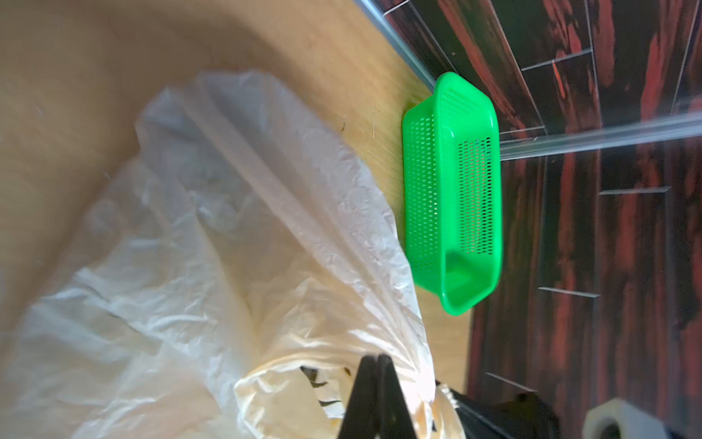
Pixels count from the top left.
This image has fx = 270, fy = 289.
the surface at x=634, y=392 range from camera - 482 mm.
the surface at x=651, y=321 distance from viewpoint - 484 mm.
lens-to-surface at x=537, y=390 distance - 589 mm.
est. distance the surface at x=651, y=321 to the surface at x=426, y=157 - 549 mm.
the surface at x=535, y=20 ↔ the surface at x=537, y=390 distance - 702 mm.
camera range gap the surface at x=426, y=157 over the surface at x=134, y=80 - 187 mm.
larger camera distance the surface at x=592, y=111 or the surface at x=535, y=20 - The surface at x=592, y=111.
